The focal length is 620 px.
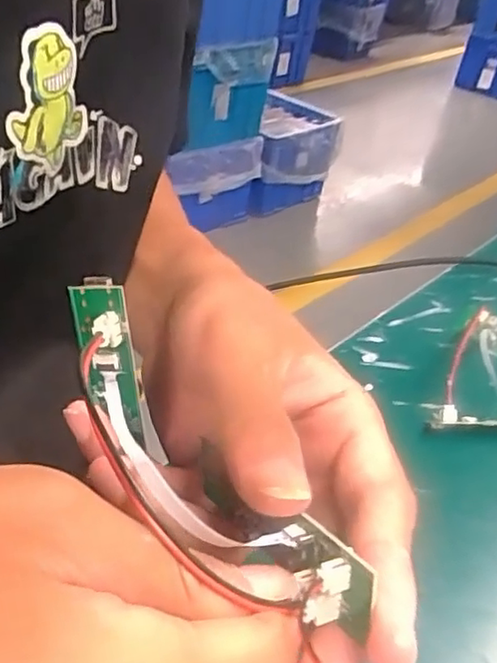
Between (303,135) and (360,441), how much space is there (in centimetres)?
242.3

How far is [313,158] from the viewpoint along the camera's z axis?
245.8 cm

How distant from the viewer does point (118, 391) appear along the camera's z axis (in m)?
0.196

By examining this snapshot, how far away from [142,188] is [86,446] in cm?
14.3

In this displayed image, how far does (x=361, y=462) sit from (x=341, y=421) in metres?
0.020

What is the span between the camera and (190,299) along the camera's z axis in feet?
0.686

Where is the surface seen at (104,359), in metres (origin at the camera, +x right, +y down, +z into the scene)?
(-0.045, 0.009, 0.192)

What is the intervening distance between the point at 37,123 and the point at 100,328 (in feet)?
0.323

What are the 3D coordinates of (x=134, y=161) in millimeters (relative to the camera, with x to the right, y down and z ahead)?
(-50, -69, 276)

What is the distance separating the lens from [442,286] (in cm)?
52.2

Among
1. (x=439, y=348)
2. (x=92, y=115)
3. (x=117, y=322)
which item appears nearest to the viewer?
(x=117, y=322)

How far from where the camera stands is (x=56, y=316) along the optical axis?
281mm

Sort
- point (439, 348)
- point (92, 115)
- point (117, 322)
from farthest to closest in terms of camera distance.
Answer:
1. point (439, 348)
2. point (92, 115)
3. point (117, 322)

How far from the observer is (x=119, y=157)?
277mm

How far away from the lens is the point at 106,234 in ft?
0.930

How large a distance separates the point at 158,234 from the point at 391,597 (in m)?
0.205

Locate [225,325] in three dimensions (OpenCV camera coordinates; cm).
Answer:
(-0.7, -0.1, 18.4)

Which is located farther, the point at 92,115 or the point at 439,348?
the point at 439,348

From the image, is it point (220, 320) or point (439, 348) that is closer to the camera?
point (220, 320)

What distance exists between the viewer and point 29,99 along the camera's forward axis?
232mm

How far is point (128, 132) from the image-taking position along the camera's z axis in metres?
0.275
